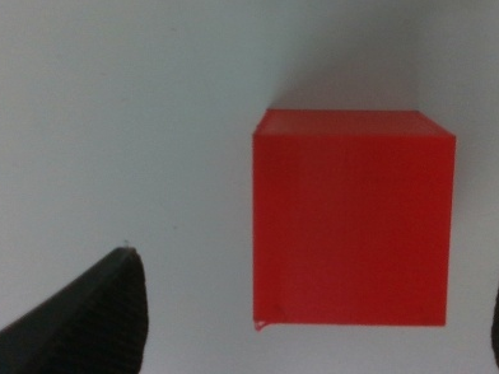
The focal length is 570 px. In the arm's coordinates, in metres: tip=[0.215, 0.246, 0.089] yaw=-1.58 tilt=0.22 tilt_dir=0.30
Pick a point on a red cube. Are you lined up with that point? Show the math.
Red cube: pixel (350, 219)
Spot straight below the gripper: (320, 250)
Error right in the image ≈ 0.008 m
Error up in the image ≈ 0.008 m
Image right, in the arm's axes = (cos(yaw), sin(yaw)) = (cos(-1.58), sin(-1.58)) = (-0.009, -1.000)
Image up, in the arm's axes = (-sin(yaw), cos(yaw)) = (1.000, -0.009)
Move = error right · image right + error up · image up = 0.008 · (-0.009, -1.000) + 0.008 · (1.000, -0.009) = (0.008, -0.008) m
Target = tip + move = (0.215, 0.246) + (0.008, -0.008) = (0.223, 0.238) m
Distance to move = √(0.008² + (-0.008)²) = 0.011 m
Lined up (within 0.02 m)? 0.011 < 0.02, so yes
